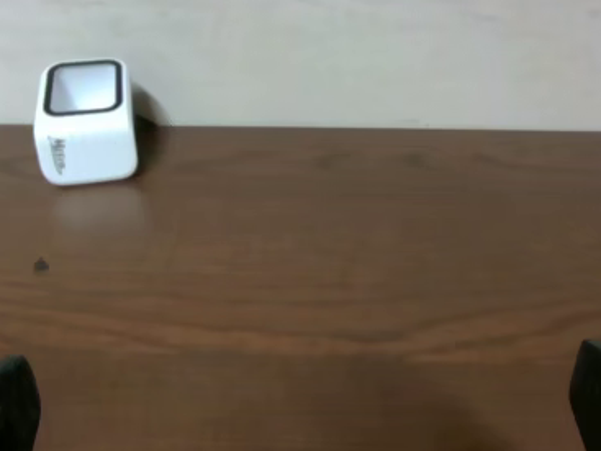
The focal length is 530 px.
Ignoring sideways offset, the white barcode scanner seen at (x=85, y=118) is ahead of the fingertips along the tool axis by 38.5 cm.
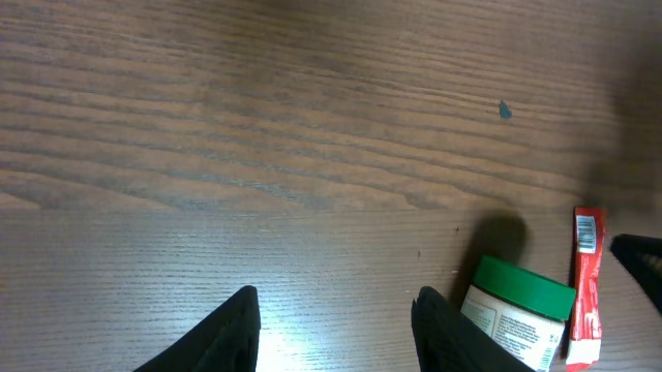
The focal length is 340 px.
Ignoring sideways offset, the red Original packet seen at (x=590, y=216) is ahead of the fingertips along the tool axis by 19.3 cm.
